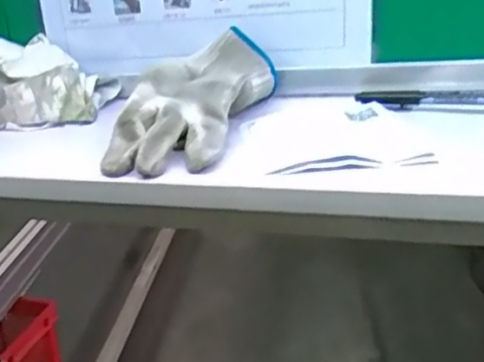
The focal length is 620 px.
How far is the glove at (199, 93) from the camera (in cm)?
47.0
